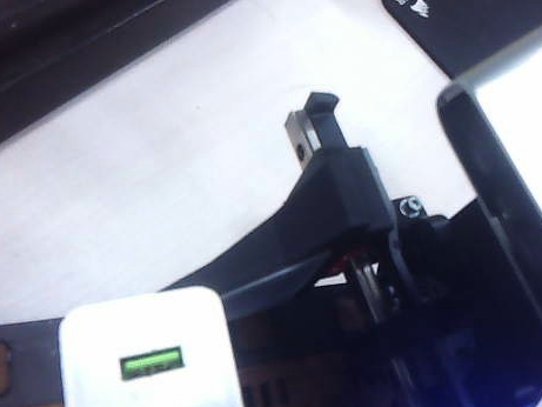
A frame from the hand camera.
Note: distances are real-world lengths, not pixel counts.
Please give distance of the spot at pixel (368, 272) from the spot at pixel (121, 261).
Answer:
4.0 inches
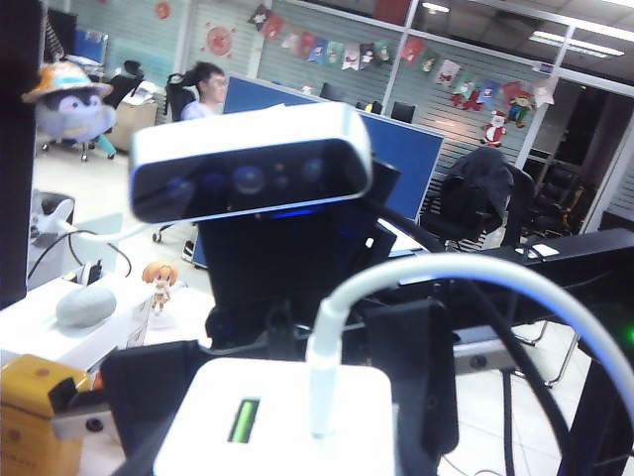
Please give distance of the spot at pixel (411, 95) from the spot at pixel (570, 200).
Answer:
75.5 inches
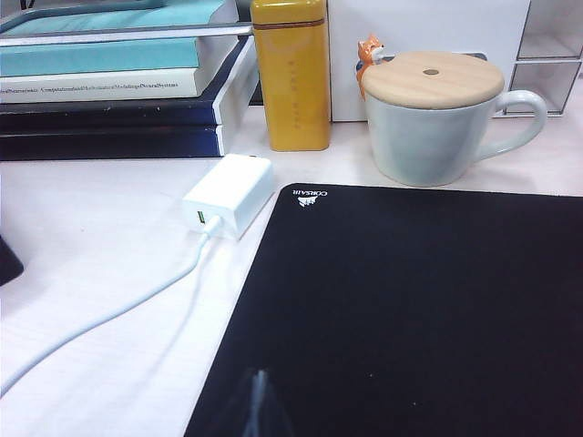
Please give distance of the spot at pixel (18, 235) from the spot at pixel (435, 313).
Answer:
12.5 inches
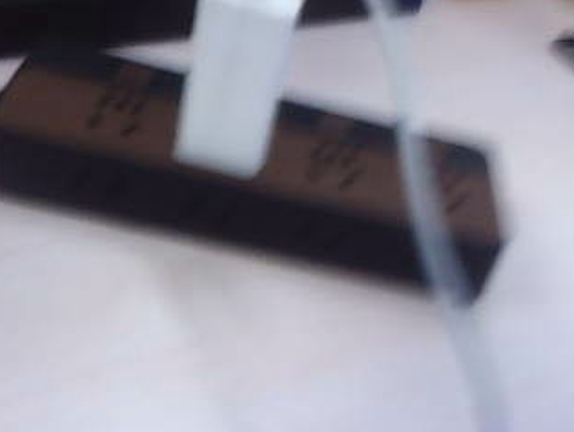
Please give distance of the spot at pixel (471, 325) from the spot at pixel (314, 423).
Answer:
3.3 inches
